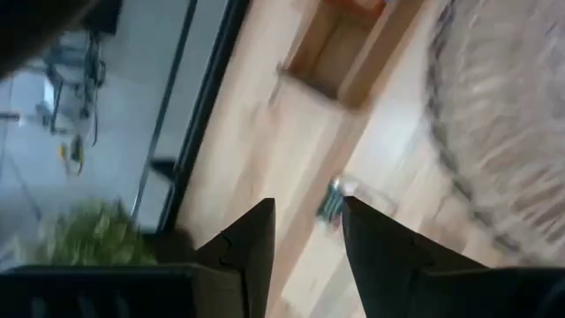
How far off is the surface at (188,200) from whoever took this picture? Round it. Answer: 47 centimeters.
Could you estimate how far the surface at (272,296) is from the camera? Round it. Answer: 38 centimeters.
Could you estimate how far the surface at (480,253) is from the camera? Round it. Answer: 24 centimeters.
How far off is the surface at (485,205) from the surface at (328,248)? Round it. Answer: 16 centimeters.
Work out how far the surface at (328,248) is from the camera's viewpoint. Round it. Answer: 33 centimeters.
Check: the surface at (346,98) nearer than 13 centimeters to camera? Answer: Nope.
